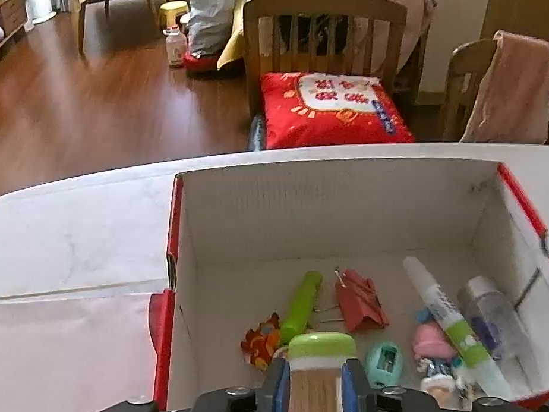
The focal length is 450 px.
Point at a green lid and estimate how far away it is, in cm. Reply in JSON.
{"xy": [325, 343], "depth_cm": 27.8}
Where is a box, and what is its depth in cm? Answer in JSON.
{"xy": [246, 227], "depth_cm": 37.6}
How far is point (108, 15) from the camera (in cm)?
325.4
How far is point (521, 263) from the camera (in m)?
0.340
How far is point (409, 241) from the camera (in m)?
0.417
